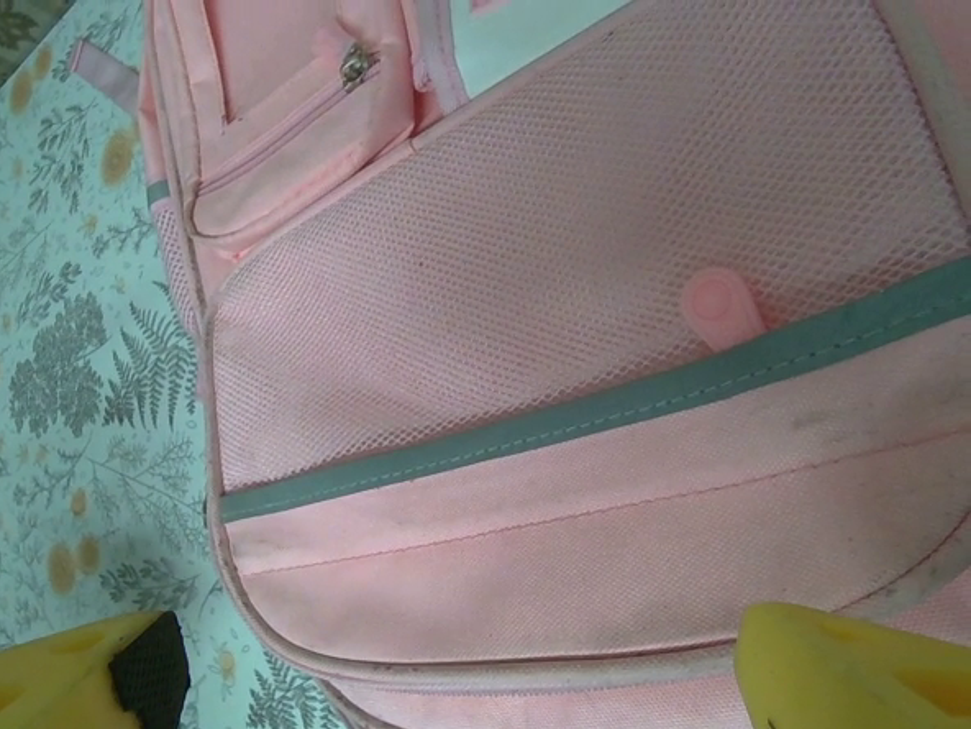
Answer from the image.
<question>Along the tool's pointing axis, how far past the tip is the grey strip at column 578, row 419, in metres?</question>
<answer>0.055m</answer>
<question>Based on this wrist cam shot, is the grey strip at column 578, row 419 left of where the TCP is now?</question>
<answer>no</answer>
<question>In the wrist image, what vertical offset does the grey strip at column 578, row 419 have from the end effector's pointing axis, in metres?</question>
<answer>up: 0.007m</answer>
